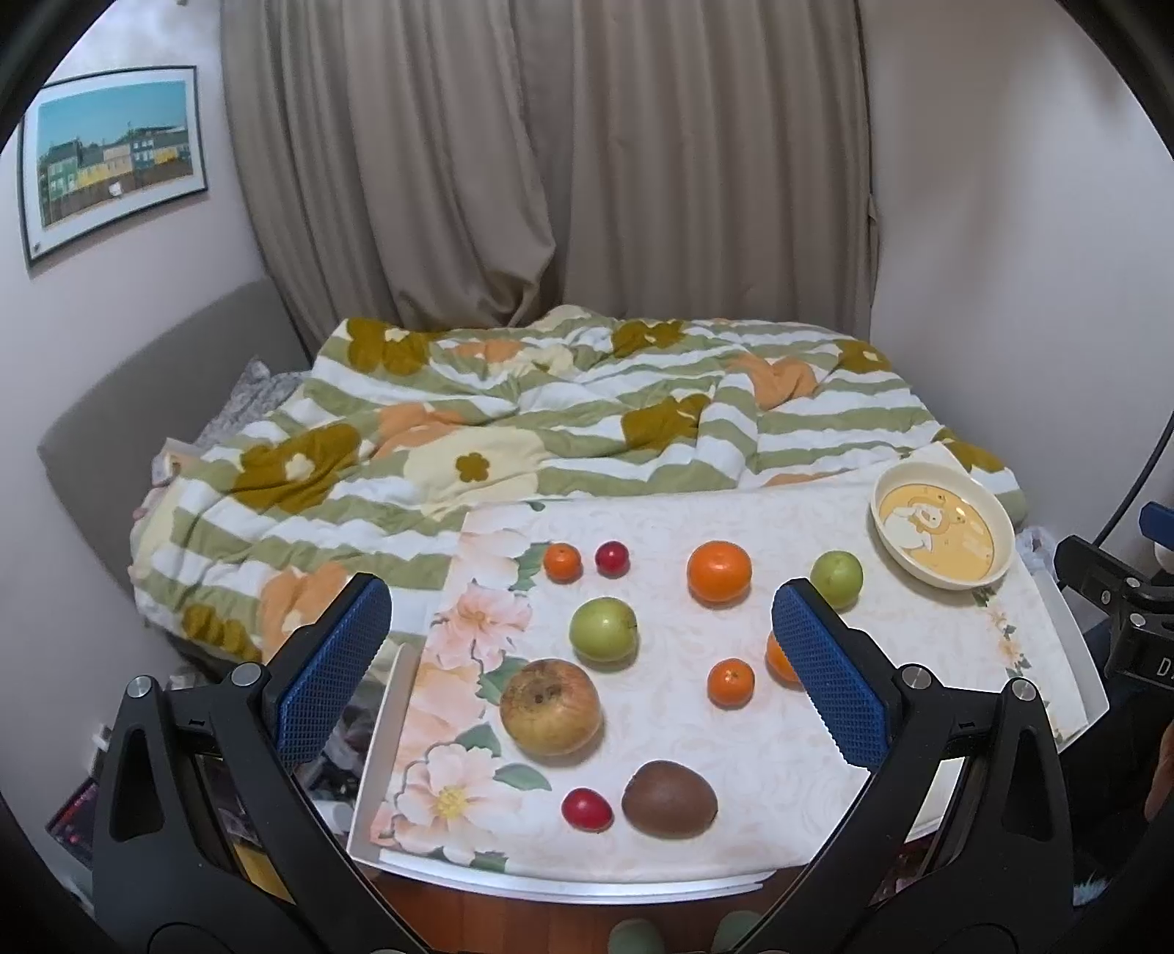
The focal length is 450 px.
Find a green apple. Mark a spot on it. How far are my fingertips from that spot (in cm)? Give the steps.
Where the fingertips would meet: pixel (583, 566), depth ≈ 13.1 cm
Green apple: pixel (604, 630), depth ≈ 32.8 cm
Forward = object depth − fingertip depth = 32.8 − 13.1 = 19.7 cm
Right of the fingertips ≈ 1.5 cm
Down from the fingertips ≈ 10.4 cm
Straight-line distance = √(forward² + right² + down²) = √(19.7² + 1.5² + 10.4²) = 22.3 cm
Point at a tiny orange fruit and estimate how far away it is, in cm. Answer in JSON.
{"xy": [563, 562], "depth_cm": 41.2}
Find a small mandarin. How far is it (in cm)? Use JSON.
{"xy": [731, 681], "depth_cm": 29.2}
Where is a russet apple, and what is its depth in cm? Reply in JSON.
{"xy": [551, 707], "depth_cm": 26.3}
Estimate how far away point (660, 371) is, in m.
1.112
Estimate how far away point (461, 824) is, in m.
0.231
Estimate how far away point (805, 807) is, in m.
0.216
